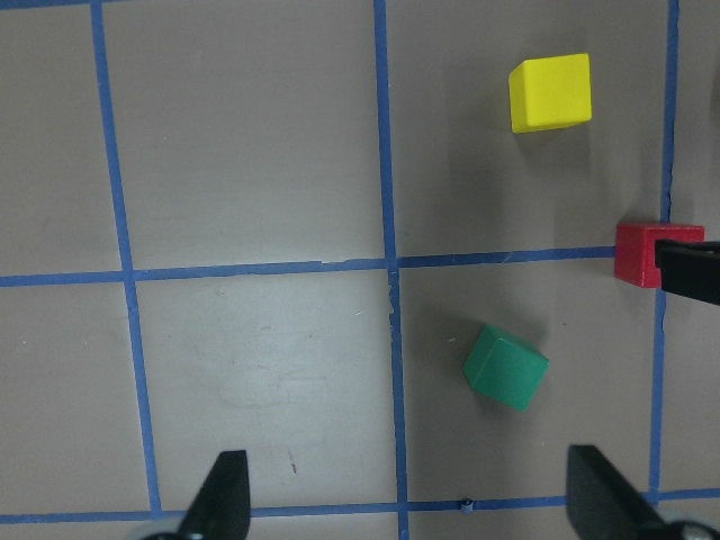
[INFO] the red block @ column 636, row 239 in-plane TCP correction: 208 mm to the right, 54 mm up
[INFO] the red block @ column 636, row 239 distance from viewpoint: 425 mm
